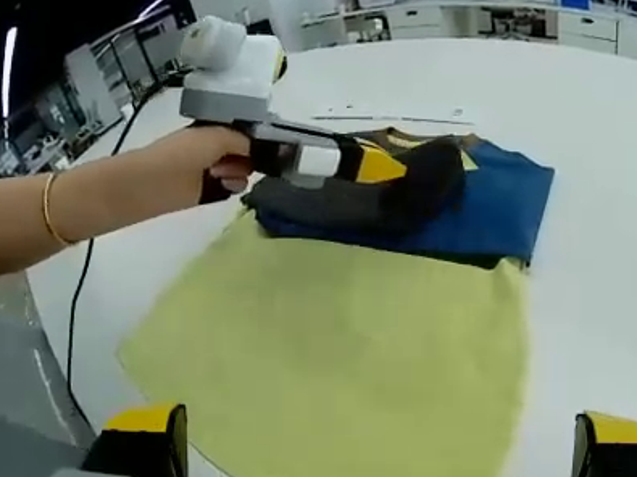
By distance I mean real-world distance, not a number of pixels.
**how far apart the point at <216, 2> and the point at <152, 4>**
around 148.2in

**How much distance separates the camera from the point at <407, 395>?**
around 7.8in

**I need to know which is nearer the camera, the point at <428, 261> or the point at <216, 2>.**
the point at <428, 261>

